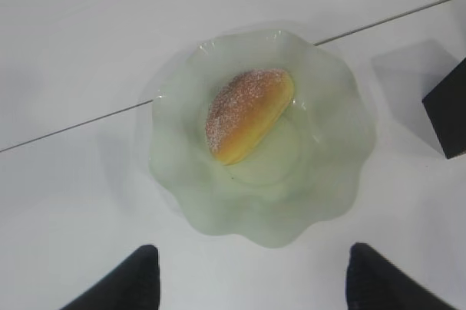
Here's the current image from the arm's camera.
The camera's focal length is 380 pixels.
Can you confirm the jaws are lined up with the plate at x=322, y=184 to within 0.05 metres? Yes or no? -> no
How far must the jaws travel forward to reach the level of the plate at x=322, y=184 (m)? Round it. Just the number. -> 0.26
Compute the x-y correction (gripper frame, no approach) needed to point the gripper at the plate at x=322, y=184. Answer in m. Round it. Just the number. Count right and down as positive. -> (0.07, 0.08)
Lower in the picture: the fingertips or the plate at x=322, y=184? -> the fingertips
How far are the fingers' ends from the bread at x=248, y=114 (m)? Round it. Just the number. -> 0.25
